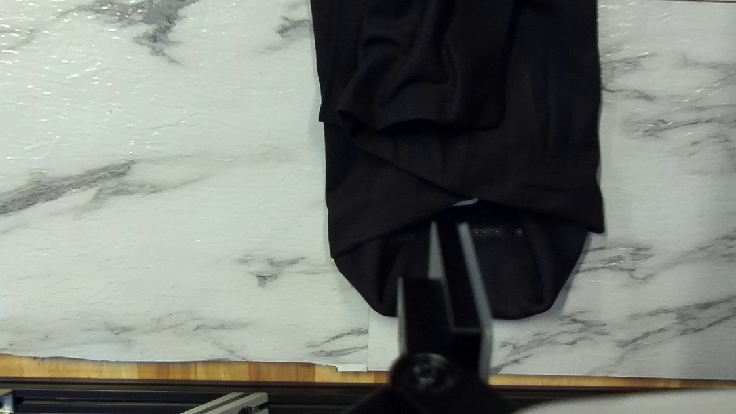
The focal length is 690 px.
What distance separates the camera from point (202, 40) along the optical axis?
1.527 ft

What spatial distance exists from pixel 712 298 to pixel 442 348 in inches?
18.76

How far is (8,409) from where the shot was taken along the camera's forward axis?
1.648ft

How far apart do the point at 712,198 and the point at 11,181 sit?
498 mm

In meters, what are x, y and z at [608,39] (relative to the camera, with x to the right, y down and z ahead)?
(0.163, -0.113, 0.473)

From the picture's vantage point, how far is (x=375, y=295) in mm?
470

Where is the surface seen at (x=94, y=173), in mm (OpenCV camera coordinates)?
(-191, -23, 483)

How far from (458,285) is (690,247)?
17.53 inches

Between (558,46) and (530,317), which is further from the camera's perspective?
(530,317)

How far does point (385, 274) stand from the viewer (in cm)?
47.0

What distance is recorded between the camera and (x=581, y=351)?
20.61 inches

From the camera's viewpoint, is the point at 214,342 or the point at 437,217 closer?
the point at 437,217

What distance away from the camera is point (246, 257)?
499 mm

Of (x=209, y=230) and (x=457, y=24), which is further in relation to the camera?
(x=209, y=230)

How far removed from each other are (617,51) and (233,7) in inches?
10.23

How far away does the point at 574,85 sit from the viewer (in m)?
0.465

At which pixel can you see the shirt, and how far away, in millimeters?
(465, 162), 450 millimeters

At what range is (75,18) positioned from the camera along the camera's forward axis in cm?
46.0
